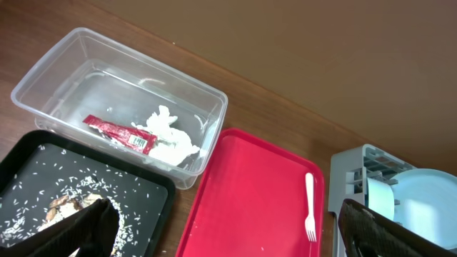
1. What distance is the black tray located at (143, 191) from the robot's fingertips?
Approximately 0.392 m
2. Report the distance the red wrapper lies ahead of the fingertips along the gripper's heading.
Approximately 0.318 m
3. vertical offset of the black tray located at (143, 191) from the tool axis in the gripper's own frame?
Down: 0.230 m
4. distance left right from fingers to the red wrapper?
Left: 0.178 m
